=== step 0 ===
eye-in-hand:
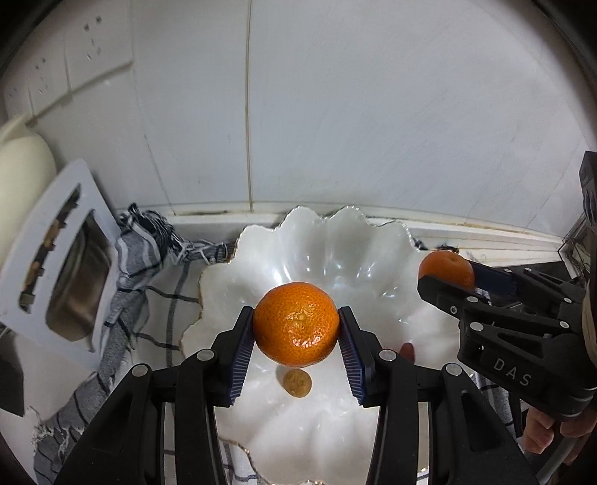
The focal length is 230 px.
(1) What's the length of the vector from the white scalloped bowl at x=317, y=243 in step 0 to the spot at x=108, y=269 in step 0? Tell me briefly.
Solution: It comes to 276 mm.
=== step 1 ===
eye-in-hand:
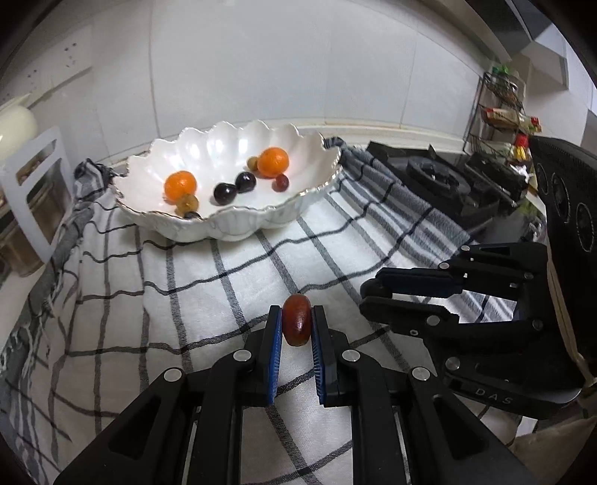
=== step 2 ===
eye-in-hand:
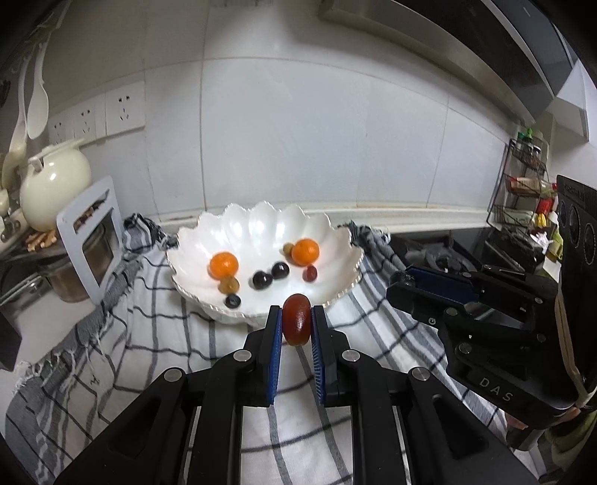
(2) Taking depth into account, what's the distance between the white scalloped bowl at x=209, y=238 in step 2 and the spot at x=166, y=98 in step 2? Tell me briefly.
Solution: The distance is about 274 mm.
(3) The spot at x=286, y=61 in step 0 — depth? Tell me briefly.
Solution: Roughly 139 mm from the viewpoint.
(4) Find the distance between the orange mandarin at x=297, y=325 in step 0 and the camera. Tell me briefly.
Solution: The camera is 96 mm from the orange mandarin at x=297, y=325 in step 0.
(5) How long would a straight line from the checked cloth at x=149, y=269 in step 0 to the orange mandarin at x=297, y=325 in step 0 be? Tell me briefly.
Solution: About 221 mm, straight-line.
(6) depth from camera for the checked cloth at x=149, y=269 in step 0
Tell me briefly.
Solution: Maybe 233 mm.
